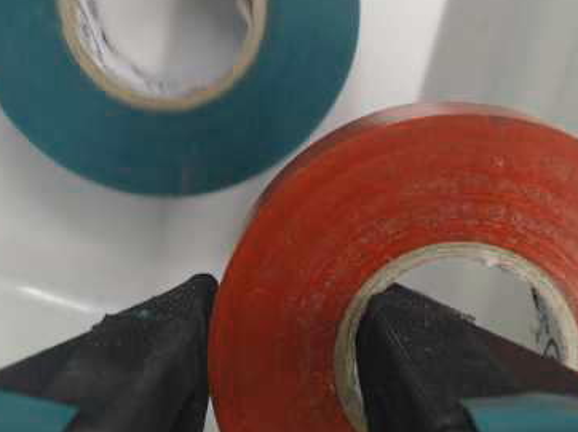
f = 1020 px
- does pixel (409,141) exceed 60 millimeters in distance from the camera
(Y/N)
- Y
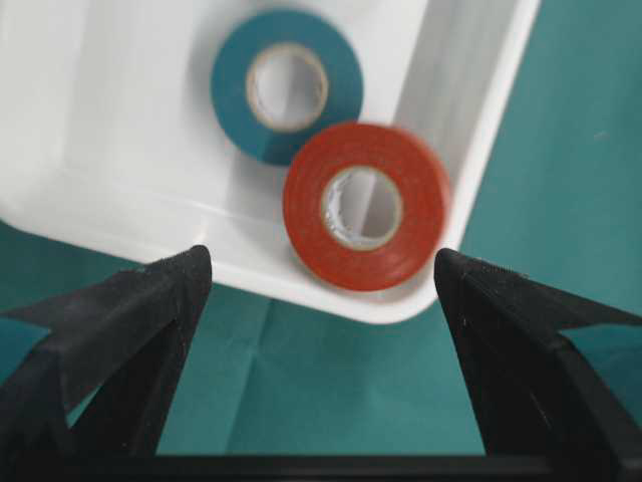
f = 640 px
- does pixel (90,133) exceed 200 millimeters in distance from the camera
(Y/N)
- Y
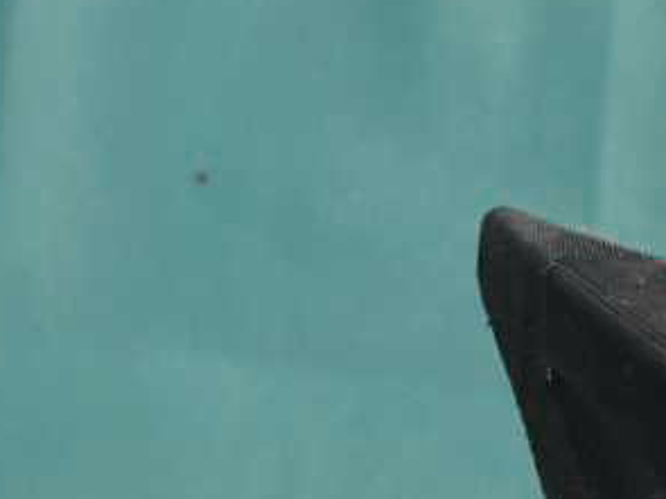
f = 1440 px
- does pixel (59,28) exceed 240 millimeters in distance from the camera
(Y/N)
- Y
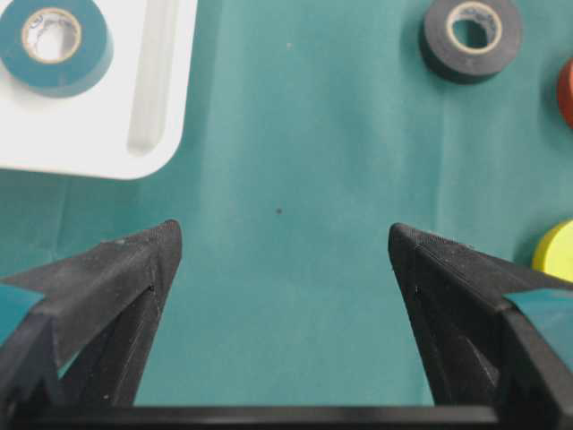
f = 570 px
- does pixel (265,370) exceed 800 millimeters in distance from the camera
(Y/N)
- N
